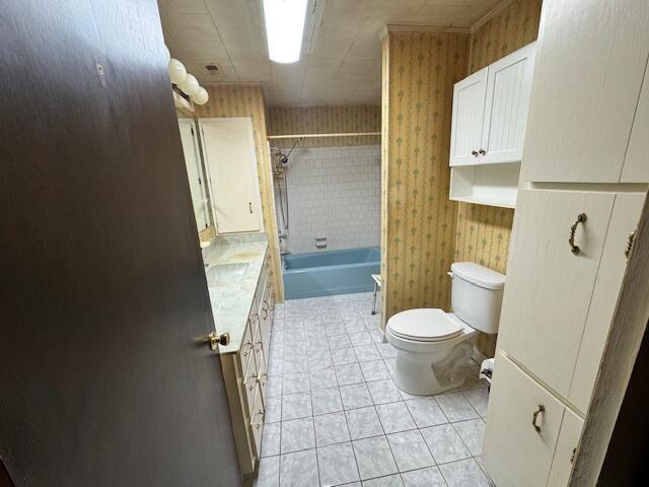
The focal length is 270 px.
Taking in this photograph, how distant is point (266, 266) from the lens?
8.68 feet

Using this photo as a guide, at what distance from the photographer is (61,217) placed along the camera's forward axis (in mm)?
364

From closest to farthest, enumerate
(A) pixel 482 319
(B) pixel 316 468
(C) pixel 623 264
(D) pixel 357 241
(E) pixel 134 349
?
(E) pixel 134 349 → (C) pixel 623 264 → (B) pixel 316 468 → (A) pixel 482 319 → (D) pixel 357 241

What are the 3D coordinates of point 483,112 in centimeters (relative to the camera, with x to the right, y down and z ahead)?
(96, -79, 165)

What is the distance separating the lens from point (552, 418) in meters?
0.96

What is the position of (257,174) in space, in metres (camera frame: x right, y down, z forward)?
(-0.69, -0.71, 2.78)

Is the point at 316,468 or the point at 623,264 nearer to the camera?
the point at 623,264

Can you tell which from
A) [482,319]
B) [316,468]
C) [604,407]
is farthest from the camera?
[482,319]

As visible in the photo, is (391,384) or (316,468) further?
(391,384)

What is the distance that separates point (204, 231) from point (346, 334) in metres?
1.67

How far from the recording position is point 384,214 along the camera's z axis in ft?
7.29

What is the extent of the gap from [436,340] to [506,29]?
6.38ft

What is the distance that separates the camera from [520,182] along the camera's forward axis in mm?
1020

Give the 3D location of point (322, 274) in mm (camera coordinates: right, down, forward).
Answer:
(-19, 392, 3445)

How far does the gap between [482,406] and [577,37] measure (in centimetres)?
196

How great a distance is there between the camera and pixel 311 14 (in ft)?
5.03

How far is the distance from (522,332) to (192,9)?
7.32ft

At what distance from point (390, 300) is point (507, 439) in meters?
1.26

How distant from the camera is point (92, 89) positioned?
1.46 ft

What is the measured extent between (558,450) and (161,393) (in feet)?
4.21

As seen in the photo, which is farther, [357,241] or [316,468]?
[357,241]

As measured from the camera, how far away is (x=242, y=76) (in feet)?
7.93

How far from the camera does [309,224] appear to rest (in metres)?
4.09
